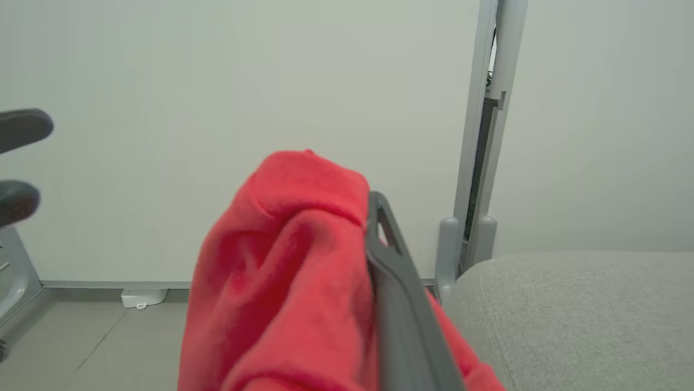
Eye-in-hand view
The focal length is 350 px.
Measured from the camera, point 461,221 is 727 millimeters away.
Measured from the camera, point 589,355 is 280 millimeters away.
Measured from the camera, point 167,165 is 682 millimeters away.
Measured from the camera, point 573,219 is 717 millimeters away.
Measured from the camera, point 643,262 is 394 millimeters away.
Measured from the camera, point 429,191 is 696 millimeters away.
